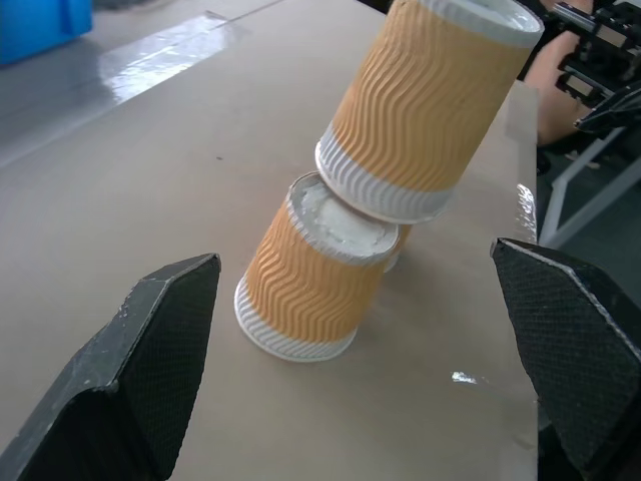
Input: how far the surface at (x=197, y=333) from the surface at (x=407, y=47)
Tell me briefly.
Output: Around 12.3 cm.
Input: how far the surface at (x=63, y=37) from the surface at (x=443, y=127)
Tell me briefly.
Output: Around 35.0 cm.
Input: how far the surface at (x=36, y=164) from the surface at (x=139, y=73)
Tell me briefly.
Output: Around 14.7 cm.
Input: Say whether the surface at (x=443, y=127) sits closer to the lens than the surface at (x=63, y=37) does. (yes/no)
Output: Yes.
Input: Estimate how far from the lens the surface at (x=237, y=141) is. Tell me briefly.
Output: Close to 32.7 cm.
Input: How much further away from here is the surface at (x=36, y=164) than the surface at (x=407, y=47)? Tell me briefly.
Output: By about 10.9 cm.
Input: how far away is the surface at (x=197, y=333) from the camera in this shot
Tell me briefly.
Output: Looks like 8.5 cm.
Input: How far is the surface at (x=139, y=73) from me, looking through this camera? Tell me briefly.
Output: Estimated at 35.6 cm.
